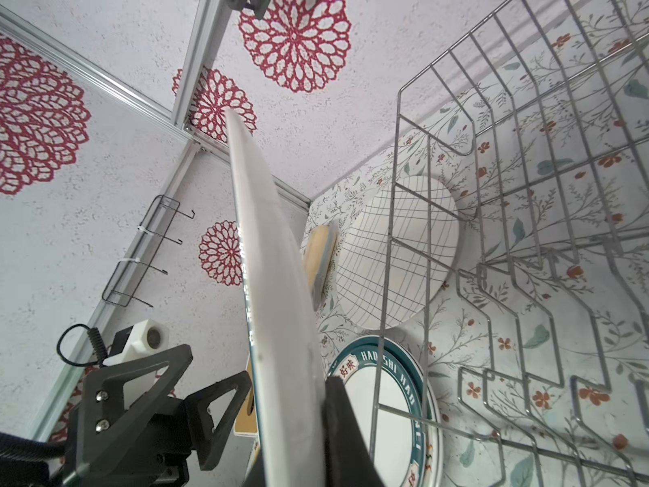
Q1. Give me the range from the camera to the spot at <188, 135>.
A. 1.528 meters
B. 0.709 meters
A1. B

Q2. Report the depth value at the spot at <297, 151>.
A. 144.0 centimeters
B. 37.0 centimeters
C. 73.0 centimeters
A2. C

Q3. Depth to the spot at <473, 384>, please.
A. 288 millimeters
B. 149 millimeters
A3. A

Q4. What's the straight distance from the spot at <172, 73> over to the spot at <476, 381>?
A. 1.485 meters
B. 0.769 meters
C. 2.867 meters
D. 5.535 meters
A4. B

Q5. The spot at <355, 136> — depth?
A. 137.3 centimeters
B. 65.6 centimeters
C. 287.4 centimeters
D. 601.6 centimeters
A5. B

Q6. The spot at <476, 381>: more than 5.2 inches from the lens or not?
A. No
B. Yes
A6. B

